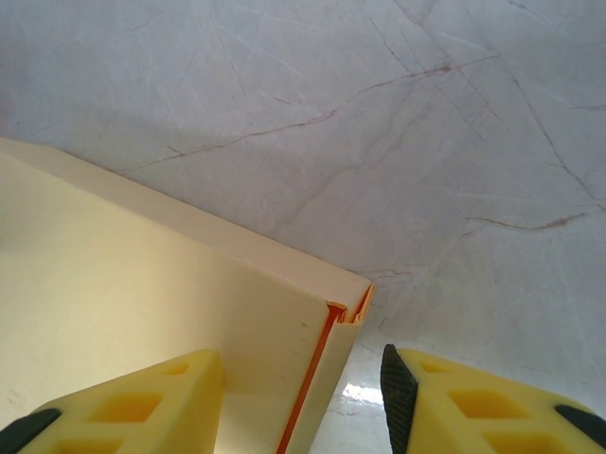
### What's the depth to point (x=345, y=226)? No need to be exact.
5 inches.

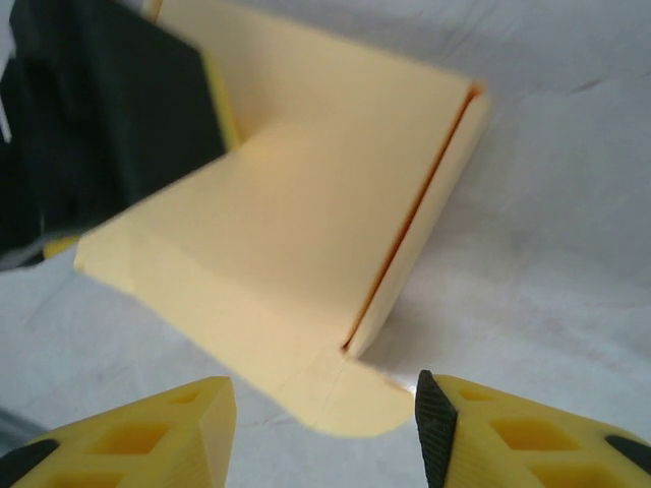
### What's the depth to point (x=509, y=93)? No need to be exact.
6 inches.

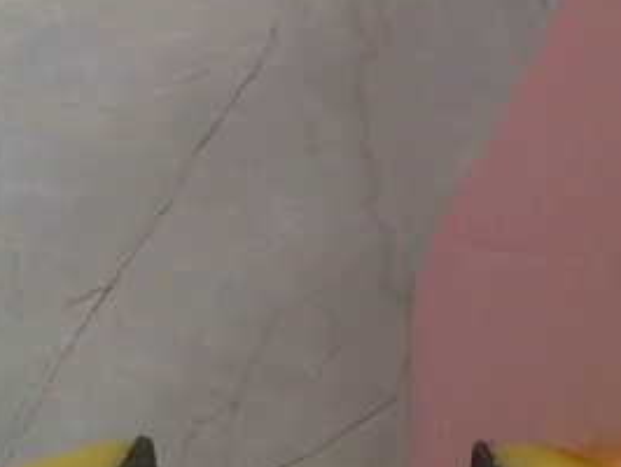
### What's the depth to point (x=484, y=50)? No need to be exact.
7 inches.

